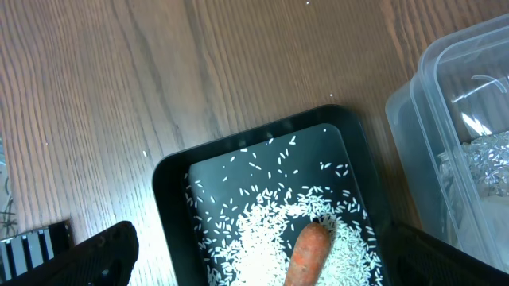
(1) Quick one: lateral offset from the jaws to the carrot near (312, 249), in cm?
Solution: Seen from the wrist camera, the carrot near (312, 249) is offset from the fingertips by 4.9cm to the right.
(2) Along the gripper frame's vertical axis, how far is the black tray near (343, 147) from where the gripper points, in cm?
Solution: The gripper's vertical error to the black tray near (343, 147), expressed in its own frame, is 3.9cm down.
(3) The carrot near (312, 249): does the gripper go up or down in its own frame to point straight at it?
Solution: In the gripper's own frame, pointing straight at the carrot near (312, 249) requires the gripper to move down.
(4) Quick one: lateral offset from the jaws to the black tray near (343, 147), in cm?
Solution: Seen from the wrist camera, the black tray near (343, 147) is offset from the fingertips by 8.4cm to the right.
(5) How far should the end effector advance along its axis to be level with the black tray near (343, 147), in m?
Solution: The gripper's remaining advance to be level with the black tray near (343, 147) is 0.149m.
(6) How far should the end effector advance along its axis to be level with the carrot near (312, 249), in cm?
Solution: The carrot near (312, 249) lies ahead of the gripper tips, along the gripper axis, by 8.8cm.
